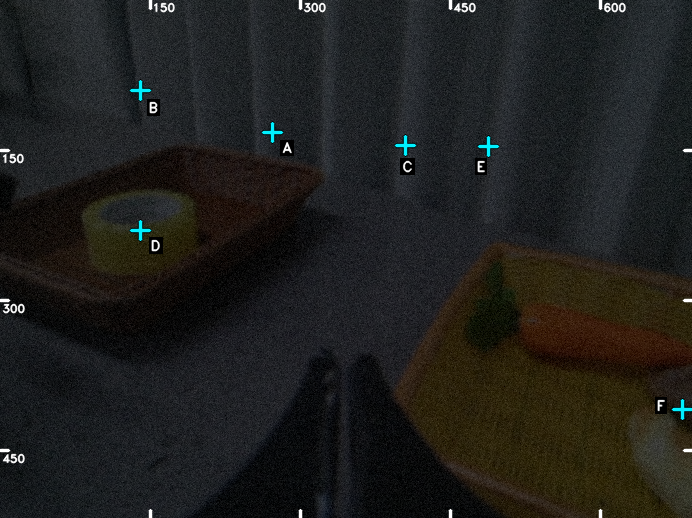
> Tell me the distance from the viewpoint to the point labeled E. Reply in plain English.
The scene depth at the point labeled E is 71.9 cm.
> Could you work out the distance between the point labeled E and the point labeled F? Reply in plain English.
The segment joining the point labeled E and the point labeled F has a length of 39.9 cm.
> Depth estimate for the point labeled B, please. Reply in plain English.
From the lens, the point labeled B is about 103.9 cm away.
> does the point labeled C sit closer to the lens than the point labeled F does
No.
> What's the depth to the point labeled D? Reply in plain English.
The camera sees the point labeled D at a depth of 54.7 cm.
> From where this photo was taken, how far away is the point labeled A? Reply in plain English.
Looking through the camera, the point labeled A is about 90.7 cm away.
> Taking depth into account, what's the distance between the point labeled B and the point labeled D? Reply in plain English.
The straight-line distance between the point labeled B and the point labeled D is 59.5 cm.
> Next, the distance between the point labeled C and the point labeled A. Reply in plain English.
Going straight from the point labeled C to the point labeled A covers 24.2 cm.
